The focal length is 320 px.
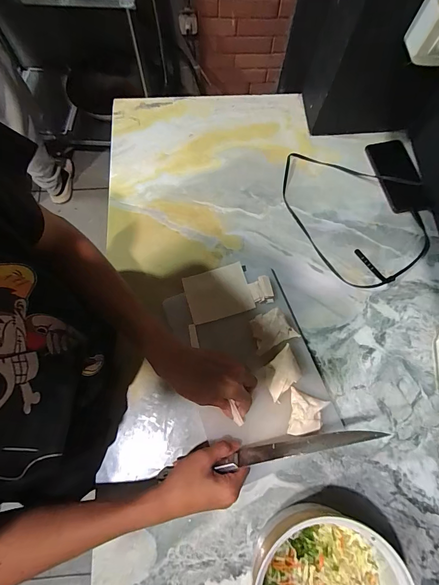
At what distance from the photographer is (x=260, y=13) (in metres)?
1.244

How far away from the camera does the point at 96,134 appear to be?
145.1cm

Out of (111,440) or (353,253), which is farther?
(353,253)

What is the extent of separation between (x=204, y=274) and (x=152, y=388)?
0.200 metres

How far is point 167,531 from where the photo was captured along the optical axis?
1.433ft

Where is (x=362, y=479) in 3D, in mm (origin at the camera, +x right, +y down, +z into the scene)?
(204, 266, 459)

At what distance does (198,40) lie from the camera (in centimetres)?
138.1

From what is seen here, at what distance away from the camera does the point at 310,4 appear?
1.176 m

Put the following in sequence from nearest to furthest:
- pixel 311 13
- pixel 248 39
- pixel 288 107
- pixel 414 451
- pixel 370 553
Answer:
1. pixel 370 553
2. pixel 414 451
3. pixel 288 107
4. pixel 311 13
5. pixel 248 39

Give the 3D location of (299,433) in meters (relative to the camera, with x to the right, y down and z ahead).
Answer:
(0.111, 0.195, 0.445)

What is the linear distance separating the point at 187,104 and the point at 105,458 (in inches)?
25.92

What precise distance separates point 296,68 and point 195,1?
48.4 centimetres

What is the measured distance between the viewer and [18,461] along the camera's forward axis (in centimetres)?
29.5

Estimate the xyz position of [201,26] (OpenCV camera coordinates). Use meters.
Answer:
(-0.075, -1.097, 1.330)

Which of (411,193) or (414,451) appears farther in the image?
(411,193)

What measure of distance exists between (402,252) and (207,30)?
131.0 centimetres

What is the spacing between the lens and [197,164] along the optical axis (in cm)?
62.4

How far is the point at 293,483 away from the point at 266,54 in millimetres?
1584

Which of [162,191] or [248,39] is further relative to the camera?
[248,39]

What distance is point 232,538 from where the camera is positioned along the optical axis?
43.2cm

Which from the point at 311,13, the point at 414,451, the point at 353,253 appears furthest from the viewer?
the point at 311,13

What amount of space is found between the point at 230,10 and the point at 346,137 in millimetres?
1002

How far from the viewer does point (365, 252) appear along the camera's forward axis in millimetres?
569
